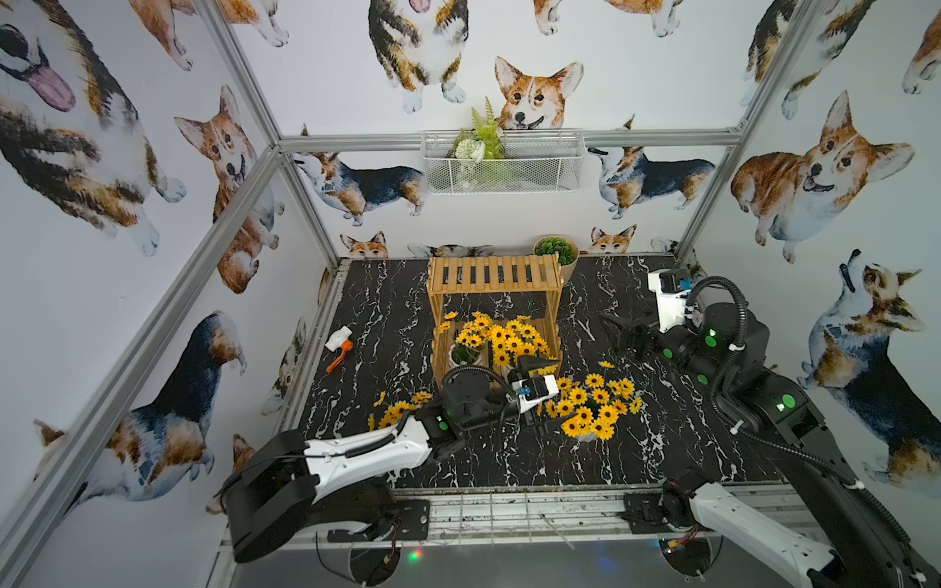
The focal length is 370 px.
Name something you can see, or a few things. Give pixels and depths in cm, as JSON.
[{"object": "green fern plant", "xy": [482, 141], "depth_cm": 83.3}, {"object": "white orange spray bottle", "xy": [340, 340], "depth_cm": 100.6}, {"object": "beige pot green plant", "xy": [567, 251], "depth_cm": 111.0}, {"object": "white wire basket", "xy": [554, 164], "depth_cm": 87.0}]
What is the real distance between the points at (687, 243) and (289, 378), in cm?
129.0
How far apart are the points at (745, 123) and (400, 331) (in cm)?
105.9
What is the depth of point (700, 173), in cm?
105.4
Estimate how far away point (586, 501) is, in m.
0.787
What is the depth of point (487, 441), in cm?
85.8
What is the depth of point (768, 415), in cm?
42.8
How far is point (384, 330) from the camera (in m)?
1.060
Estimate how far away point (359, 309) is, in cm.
111.3
